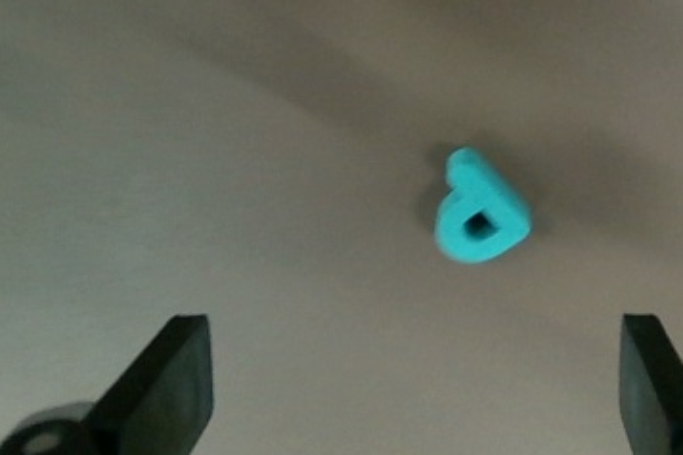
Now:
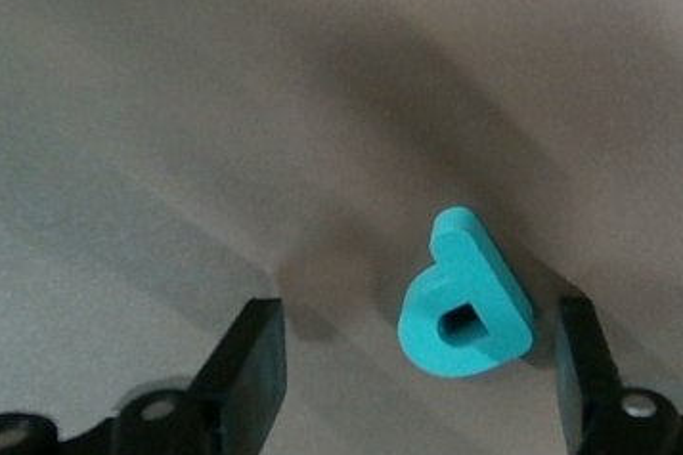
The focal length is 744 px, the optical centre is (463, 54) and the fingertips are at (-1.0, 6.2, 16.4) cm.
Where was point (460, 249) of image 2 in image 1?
[470, 178]
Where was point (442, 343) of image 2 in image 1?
[466, 241]
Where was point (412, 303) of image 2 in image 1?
[440, 218]
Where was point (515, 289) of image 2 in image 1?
[516, 199]
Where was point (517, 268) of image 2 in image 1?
[514, 179]
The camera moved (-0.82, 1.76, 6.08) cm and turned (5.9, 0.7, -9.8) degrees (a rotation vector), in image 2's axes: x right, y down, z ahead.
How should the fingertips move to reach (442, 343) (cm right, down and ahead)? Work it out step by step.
Match in image 1: (466, 241)
Lens distortion: small, but the shift is too small to rely on once the turn is undone
Depth by eye ≈ 14.6 cm
Right of the camera = (x - centre x) · depth / focal length = (442 - 463) · 14.6 / 744 = -0.4 cm
Down from the camera = (y - centre y) · depth / focal length = (343 - 54) · 14.6 / 744 = 5.7 cm
From the fingertips = (right, down, depth) - fingertips = (-0.4, 5.7, 14.6) - (-1.0, 6.2, 16.4) = (0.6, -0.5, -1.8) cm
If I closed now, would that point be between the fingertips? yes
